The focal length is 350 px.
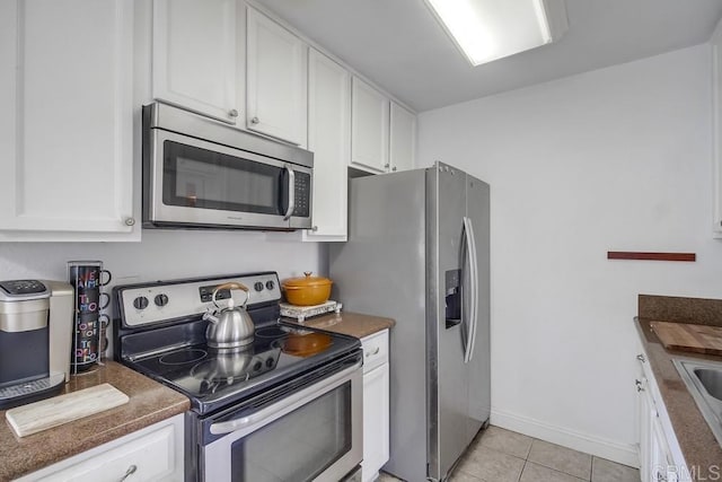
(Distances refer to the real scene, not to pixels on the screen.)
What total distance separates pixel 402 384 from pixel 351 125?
1523 millimetres

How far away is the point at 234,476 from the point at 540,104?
265cm

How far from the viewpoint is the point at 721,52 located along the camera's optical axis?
1688mm

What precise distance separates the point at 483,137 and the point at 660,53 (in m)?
1.05

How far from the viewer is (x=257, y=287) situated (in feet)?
6.00

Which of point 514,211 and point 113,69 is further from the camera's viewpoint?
point 514,211

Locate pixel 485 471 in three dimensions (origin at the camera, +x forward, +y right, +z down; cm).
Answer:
(203, 72, 134)

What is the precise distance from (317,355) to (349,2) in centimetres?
153

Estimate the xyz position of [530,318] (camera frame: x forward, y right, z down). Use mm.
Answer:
(2402, 1169, 536)

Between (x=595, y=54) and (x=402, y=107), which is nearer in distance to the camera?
(x=595, y=54)

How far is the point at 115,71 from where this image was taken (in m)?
1.10

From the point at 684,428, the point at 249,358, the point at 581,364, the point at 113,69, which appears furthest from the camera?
the point at 581,364

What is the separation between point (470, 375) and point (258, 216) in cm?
162

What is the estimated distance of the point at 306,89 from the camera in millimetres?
1796

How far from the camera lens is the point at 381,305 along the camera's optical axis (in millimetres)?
2000

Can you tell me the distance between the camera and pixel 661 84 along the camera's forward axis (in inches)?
79.4

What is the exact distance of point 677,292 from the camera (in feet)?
6.43

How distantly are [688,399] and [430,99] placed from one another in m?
2.25

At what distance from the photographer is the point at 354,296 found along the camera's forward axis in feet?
6.91

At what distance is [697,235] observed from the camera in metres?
1.92

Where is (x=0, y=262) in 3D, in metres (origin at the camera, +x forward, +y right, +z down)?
(1.13, -1.17, 0.07)

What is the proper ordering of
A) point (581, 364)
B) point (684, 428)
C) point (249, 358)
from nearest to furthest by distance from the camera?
point (684, 428) < point (249, 358) < point (581, 364)

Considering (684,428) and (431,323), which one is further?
(431,323)
